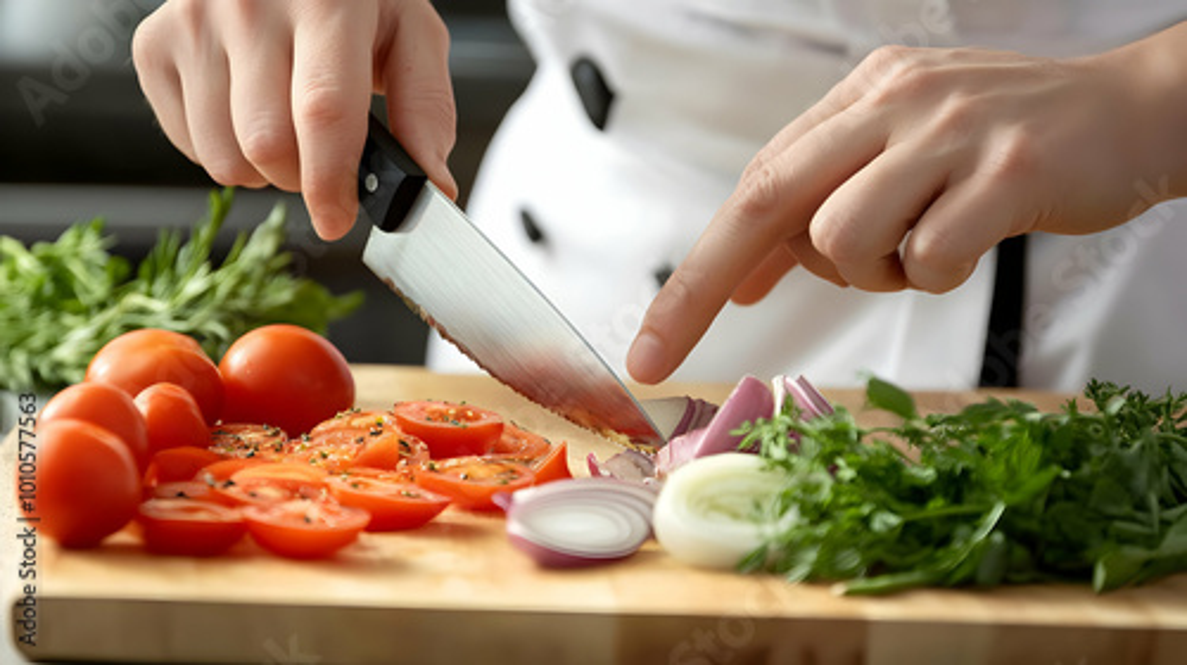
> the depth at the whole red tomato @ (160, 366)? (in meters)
1.061 m
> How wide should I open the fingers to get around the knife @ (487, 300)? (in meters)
0.048 m
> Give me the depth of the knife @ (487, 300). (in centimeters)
104.0 cm
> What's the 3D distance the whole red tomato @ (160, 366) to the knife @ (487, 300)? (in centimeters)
17.0 cm
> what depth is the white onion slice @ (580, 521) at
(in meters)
0.909 m
